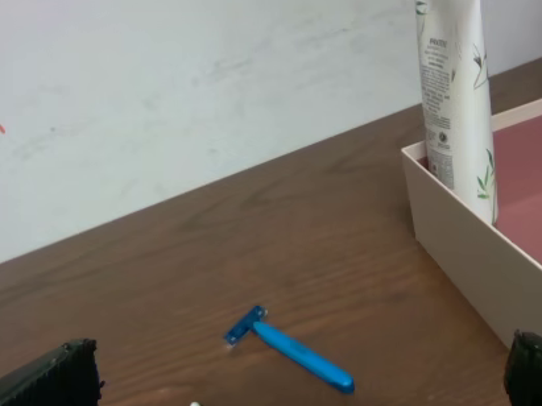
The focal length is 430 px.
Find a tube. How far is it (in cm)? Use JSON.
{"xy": [450, 29], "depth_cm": 27.5}
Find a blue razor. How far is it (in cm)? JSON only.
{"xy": [323, 369], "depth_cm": 28.4}
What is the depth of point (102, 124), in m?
0.55
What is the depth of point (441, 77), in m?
0.29
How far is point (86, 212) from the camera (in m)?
0.59
